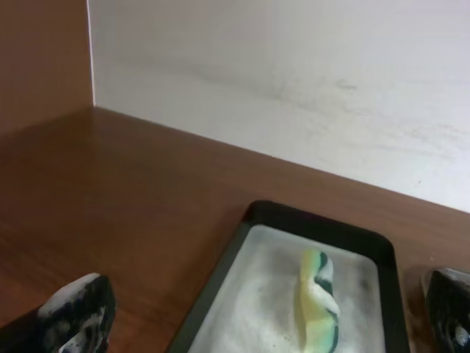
L/R of the sponge w.r.t. gripper - Right
fingertips to the tray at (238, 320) along approach axis - 0.141 meters
sideways offset of the tray from fingertips - Left by 0.033 meters
the sponge forward separation from fingertips along the gripper's pointing direction - 0.128 meters
the tray vertical offset from gripper line, end-effector frame - Down by 0.184 meters
Up/down to aim the fingers at the sponge (camera frame) - Down
